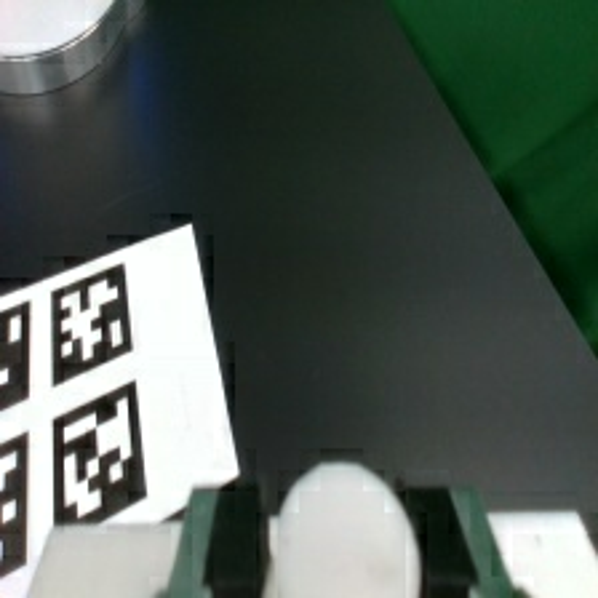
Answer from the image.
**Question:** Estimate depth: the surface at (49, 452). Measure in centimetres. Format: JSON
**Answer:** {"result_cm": 24.5}

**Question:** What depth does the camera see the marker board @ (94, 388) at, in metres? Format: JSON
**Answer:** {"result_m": 0.264}

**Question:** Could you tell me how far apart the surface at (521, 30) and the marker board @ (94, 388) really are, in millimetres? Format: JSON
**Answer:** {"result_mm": 595}

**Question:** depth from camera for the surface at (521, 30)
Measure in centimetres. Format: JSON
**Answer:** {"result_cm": 59.1}

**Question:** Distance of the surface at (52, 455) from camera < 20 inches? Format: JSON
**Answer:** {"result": true}

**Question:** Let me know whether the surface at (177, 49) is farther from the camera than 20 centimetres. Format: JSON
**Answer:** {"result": true}

